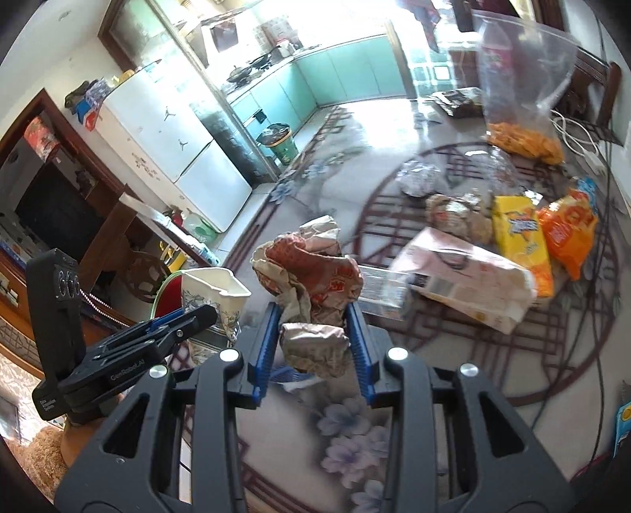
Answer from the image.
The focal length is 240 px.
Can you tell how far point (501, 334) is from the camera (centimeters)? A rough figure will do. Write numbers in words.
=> Nineteen centimetres.
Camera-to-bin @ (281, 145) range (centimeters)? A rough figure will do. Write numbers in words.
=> One hundred ninety-four centimetres.
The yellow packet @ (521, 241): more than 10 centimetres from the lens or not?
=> Yep.
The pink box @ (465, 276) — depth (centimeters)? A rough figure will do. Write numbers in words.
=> Twenty centimetres.
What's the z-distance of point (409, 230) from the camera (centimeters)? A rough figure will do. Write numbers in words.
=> Thirty-two centimetres.
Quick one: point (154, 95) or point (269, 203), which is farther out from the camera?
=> Point (154, 95).
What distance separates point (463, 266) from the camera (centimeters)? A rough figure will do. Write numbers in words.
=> Twenty centimetres.
